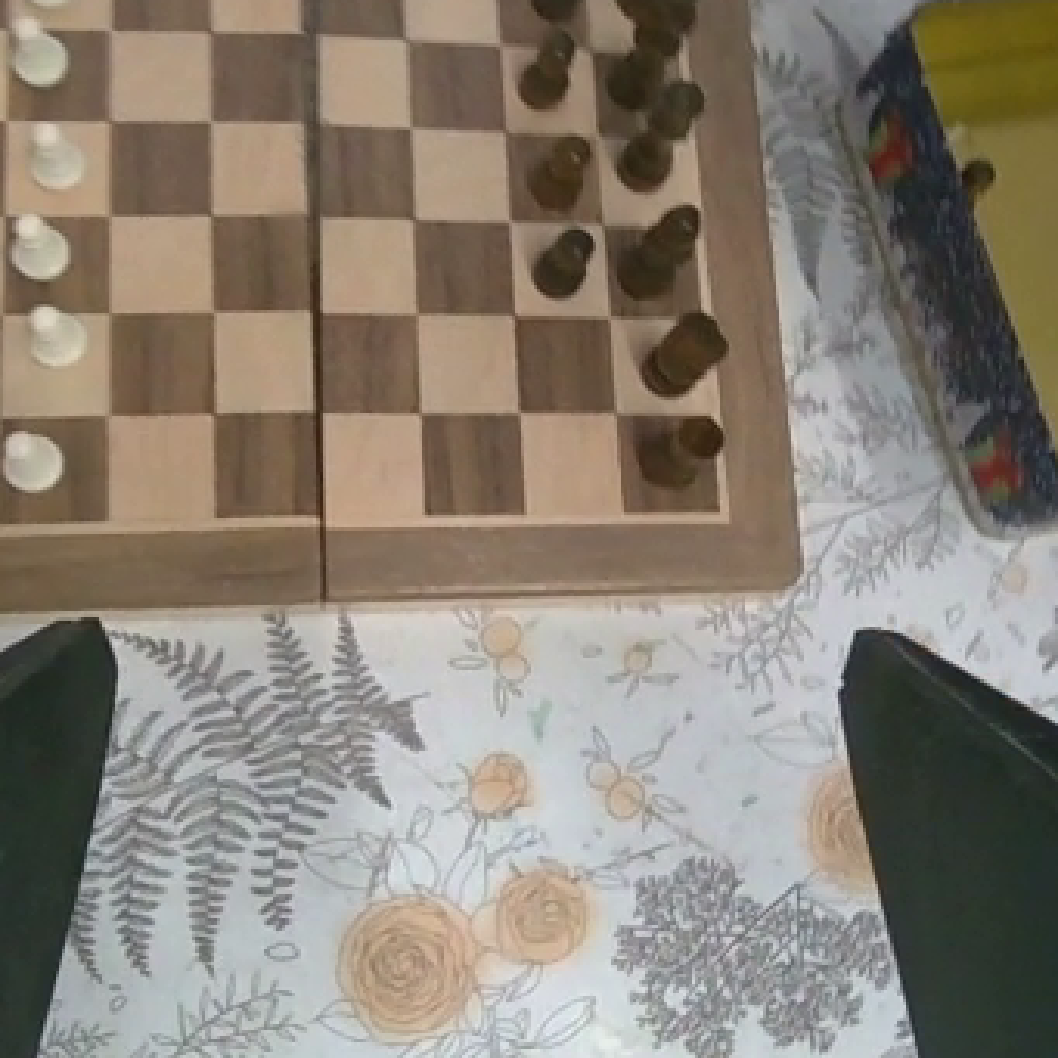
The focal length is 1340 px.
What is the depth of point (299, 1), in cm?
42.0
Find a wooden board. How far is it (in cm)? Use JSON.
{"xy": [491, 504], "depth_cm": 39.0}
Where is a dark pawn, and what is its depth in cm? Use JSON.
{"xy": [566, 259], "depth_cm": 38.8}
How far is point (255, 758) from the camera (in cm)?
38.8
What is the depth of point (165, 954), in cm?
37.1
